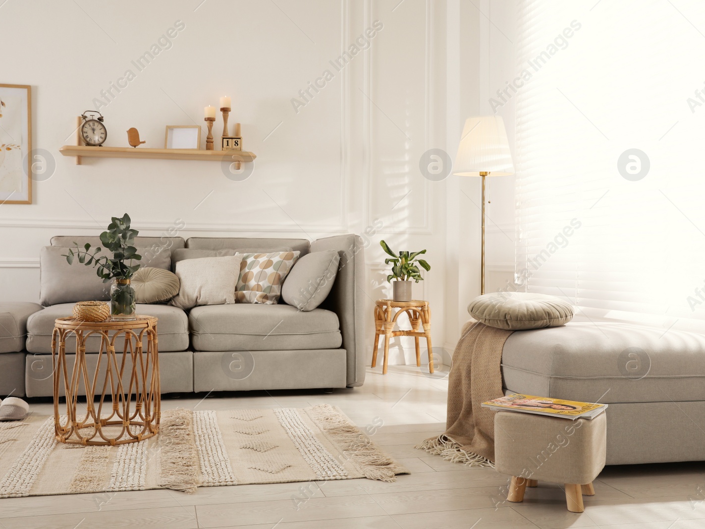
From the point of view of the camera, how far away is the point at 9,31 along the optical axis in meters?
3.87

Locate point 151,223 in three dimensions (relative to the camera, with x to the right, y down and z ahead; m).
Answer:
(-1.31, -0.27, 4.06)

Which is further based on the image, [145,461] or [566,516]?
[145,461]

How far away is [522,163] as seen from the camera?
151 inches

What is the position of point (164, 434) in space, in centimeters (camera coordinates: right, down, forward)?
(-75, 68, 250)

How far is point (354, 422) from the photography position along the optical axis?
2.79m

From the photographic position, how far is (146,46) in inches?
160

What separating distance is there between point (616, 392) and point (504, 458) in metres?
0.48

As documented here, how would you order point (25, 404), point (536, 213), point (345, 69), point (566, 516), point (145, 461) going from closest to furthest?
point (566, 516), point (145, 461), point (25, 404), point (536, 213), point (345, 69)

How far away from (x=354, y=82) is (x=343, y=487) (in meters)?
3.10

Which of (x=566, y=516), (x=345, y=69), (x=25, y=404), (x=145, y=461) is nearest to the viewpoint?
(x=566, y=516)

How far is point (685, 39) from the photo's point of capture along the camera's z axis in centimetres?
271

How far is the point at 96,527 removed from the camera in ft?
5.42

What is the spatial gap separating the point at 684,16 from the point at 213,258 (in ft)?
8.56

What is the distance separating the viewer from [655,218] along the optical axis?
9.32 ft

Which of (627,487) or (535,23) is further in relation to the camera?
(535,23)

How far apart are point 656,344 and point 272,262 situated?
84.4 inches

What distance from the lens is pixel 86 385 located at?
237cm

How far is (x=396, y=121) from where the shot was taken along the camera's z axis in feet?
14.6

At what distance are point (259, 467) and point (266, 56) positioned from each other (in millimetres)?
2988

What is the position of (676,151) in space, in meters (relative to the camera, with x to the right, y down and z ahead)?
(1.40, -0.49, 2.75)

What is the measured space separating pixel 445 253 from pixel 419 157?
2.34 ft
